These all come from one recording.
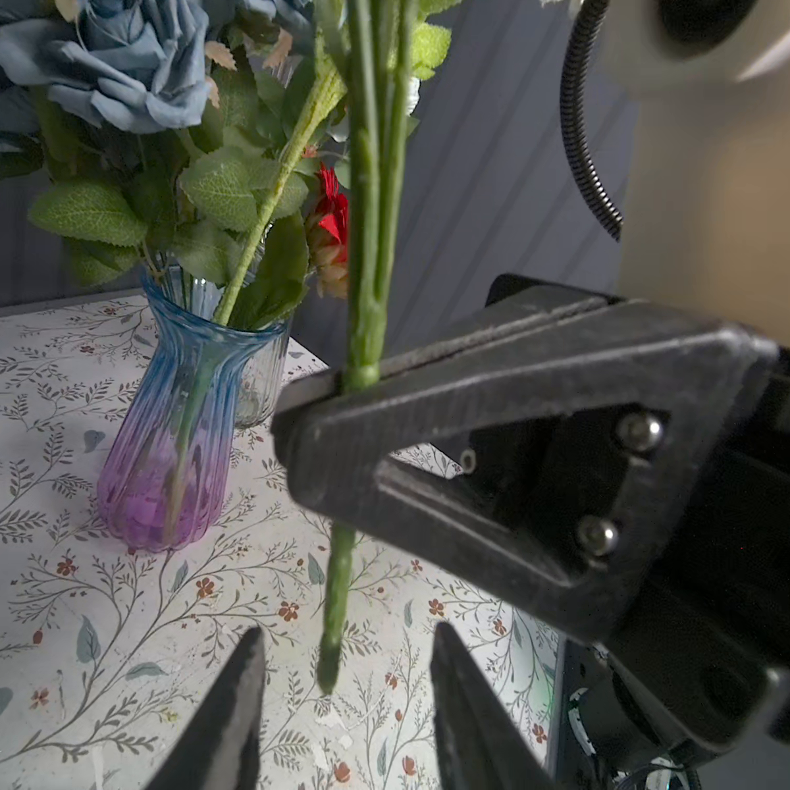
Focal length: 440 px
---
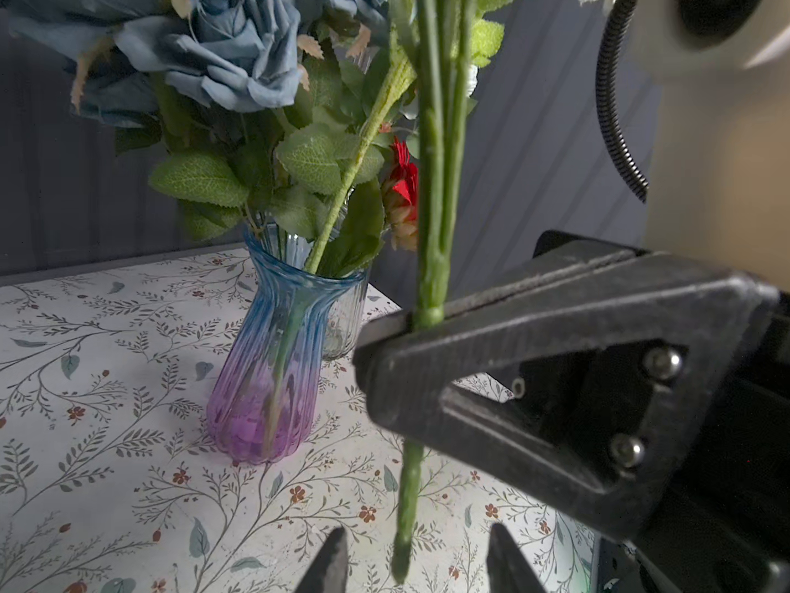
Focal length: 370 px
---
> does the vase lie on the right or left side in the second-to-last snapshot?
left
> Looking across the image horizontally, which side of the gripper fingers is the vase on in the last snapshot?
left
